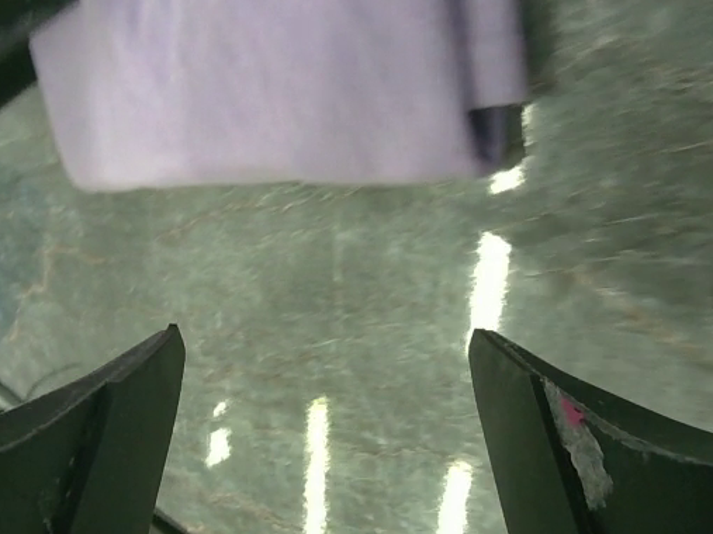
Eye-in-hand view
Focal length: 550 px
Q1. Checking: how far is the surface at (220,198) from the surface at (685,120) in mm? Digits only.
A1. 198

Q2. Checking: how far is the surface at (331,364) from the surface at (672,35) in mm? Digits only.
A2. 181

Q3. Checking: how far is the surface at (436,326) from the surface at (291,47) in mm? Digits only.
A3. 117

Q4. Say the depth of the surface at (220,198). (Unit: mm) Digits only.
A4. 272

